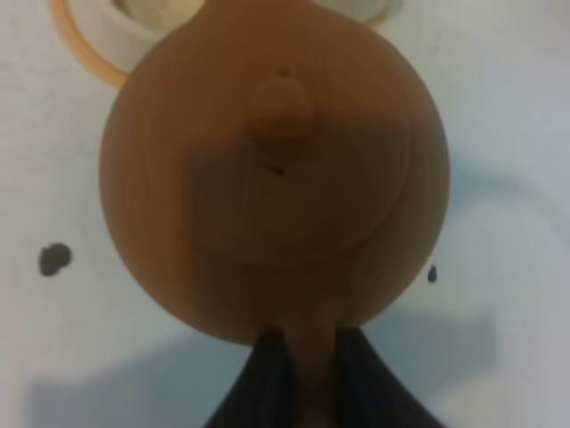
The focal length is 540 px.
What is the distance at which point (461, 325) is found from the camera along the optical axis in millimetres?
251

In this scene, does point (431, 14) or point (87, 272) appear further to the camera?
point (431, 14)

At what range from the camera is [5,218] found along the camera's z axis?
176mm

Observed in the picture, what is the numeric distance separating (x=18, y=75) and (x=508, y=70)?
0.733 ft

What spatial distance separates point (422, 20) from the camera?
254 mm

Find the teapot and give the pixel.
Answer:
(277, 170)

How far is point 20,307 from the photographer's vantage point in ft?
0.58

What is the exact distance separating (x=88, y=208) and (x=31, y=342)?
0.05 meters

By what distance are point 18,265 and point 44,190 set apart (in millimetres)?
26

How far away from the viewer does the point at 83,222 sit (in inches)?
7.27

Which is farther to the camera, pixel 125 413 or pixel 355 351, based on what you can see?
pixel 125 413

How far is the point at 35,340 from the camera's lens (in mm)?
177

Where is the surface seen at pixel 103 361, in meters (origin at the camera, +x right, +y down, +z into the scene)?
(-0.062, 0.049, 0.184)

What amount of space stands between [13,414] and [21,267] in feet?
0.15

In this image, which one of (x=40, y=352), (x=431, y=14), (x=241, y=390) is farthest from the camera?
(x=431, y=14)

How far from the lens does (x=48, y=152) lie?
0.598 ft

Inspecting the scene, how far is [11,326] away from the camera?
174 millimetres

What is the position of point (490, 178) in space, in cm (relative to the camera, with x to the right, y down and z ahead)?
(10.0, -1.8, 26.7)
